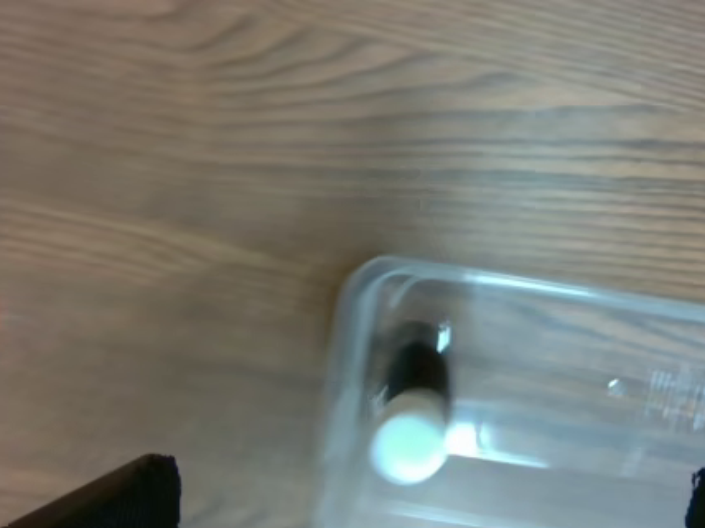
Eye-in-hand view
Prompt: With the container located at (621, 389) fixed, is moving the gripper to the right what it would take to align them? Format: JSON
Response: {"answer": true}

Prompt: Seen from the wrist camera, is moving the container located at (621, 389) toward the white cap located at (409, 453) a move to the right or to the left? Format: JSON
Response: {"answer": "left"}

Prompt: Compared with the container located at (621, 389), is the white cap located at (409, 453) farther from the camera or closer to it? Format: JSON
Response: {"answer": "closer"}

